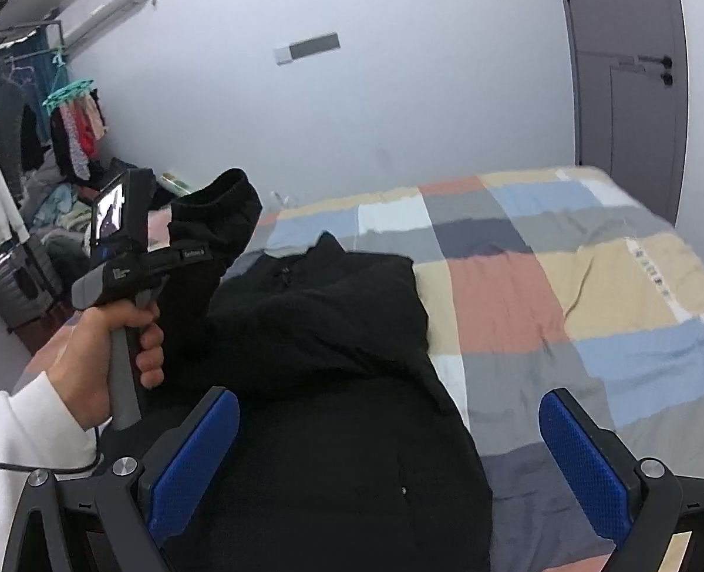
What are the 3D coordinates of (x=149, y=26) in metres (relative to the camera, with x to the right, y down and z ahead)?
(-1.261, -1.528, 1.481)

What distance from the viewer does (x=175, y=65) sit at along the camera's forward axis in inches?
64.31

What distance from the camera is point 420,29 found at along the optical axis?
146.2 cm

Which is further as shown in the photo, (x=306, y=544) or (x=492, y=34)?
(x=492, y=34)

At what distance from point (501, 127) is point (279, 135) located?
122.4 cm

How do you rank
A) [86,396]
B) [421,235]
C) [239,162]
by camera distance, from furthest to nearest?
[239,162], [421,235], [86,396]

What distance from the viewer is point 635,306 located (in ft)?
1.46

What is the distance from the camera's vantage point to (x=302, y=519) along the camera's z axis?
0.32 m

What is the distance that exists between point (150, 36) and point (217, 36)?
19.19 inches

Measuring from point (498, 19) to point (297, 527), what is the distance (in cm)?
208.8

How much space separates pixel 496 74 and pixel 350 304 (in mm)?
1715

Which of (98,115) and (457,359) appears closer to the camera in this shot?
(457,359)

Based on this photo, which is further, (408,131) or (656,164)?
(408,131)

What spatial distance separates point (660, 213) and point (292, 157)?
1857 millimetres

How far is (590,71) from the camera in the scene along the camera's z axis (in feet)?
4.12

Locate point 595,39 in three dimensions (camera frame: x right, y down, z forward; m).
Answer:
(1.105, -1.177, 1.103)

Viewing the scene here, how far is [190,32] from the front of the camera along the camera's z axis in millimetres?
1524

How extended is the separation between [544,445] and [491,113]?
1810 millimetres

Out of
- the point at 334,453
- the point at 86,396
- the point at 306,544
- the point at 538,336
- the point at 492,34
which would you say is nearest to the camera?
the point at 86,396

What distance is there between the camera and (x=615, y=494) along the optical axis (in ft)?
0.18

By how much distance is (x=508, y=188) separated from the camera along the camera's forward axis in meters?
0.87

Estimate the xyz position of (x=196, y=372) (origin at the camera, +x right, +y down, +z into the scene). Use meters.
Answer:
(-0.219, 0.119, 0.462)

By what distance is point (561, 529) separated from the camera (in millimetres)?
255
